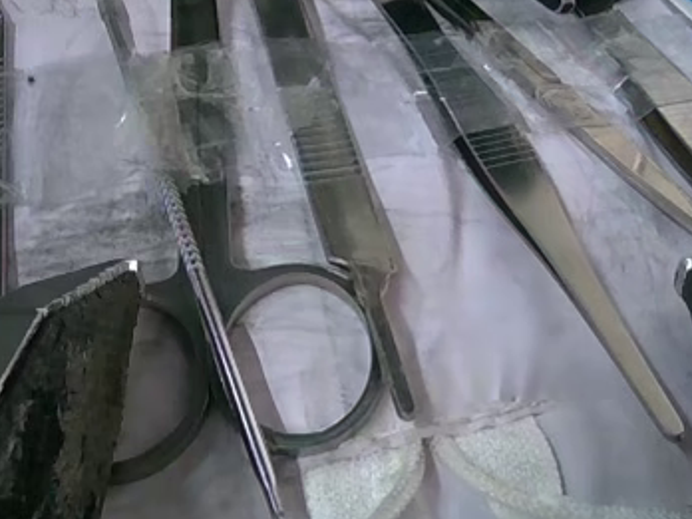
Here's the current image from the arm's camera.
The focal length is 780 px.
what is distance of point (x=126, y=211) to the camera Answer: about 12.1 centimeters
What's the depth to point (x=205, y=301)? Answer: about 10.9 centimeters
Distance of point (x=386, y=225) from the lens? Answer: about 12.1 centimeters
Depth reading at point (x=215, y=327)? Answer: about 10.6 centimeters
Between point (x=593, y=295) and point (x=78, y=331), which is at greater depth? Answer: point (x=593, y=295)
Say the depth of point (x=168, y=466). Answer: about 9.6 centimeters
